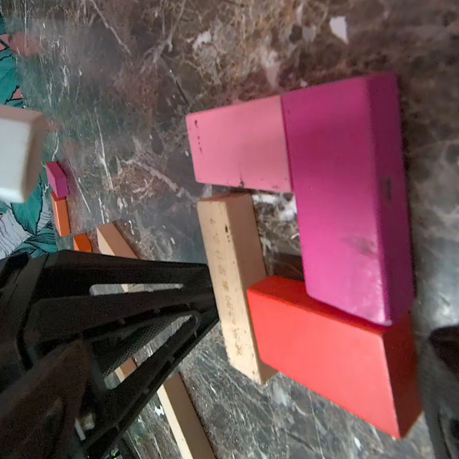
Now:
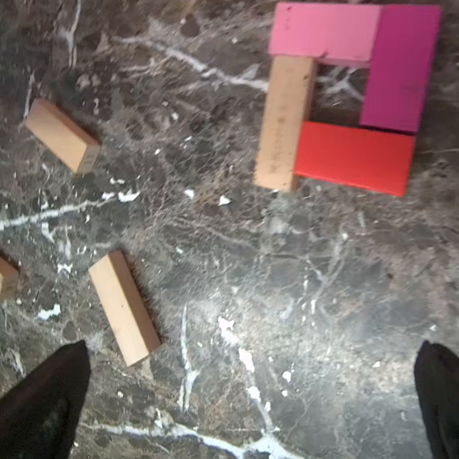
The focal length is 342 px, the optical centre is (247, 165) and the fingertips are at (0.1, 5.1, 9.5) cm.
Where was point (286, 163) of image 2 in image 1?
[246, 344]
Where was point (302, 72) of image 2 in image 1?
[222, 222]
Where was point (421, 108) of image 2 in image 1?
[380, 278]
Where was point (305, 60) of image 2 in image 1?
[219, 205]
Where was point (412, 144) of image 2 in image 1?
[382, 346]
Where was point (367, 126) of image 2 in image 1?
[320, 305]
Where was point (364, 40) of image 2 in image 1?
[278, 159]
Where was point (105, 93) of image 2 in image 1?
[132, 214]
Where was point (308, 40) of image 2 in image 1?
[222, 166]
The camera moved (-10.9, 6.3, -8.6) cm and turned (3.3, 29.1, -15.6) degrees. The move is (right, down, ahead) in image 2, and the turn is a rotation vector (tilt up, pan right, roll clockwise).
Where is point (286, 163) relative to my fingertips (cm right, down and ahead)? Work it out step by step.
Same point in image 1: (246, 344)
Lens distortion: small
With the camera's turn undone = (246, 344) rotated by (-3.3, -29.1, 15.6) degrees = (-14, 372)
Parallax in x = -14 − 286 = -300 px
Pixels from centre = -14 − 247 = -261 px
Depth = (focal length × move right − pixels from centre × move ahead) / parallax = (342 × (-10.9) − (-261) × (-8.6)) / (-300) = (-3727.8 − 2244.6) / (-300) = -5972.4 / (-300) = 19.9 cm
Right of the camera = (x − centre x) × depth / focal length = (286 − 247) × 19.9 / 342 = 2.3 cm
Down from the camera = (y − centre y) × depth / focal length = (163 − 165) × 19.9 / 342 = -0.1 cm
From the fingertips = (right, down, depth) − fingertips = (2.3, -0.1, 19.9) − (0.1, 5.1, 9.5) = (2.2, -5.2, 10.4) cm
Would the fingertips close on that exact spot? no
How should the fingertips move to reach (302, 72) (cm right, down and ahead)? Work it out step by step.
Same point in image 1: (222, 222)
Lens distortion: small
With the camera's turn undone = (222, 222) rotated by (-3.3, -29.1, 15.6) degrees = (1, 218)
Parallax in x = 1 − 302 = -301 px
Pixels from centre = 1 − 247 = -246 px
Depth = (focal length × move right − pixels from centre × move ahead) / parallax = (342 × (-10.9) − (-246) × (-8.6)) / (-301) = (-3727.8 − 2115.6) / (-301) = -5843.4 / (-301) = 19.4 cm
Right of the camera ≈ 3.1 cm
Down from the camera ≈ -4.9 cm
From the fingertips = (right, down, depth) − fingertips = (3.1, -4.9, 19.4) − (0.1, 5.1, 9.5) = (3.0, -10.0, 9.9) cm
Would the fingertips close on that exact spot? no
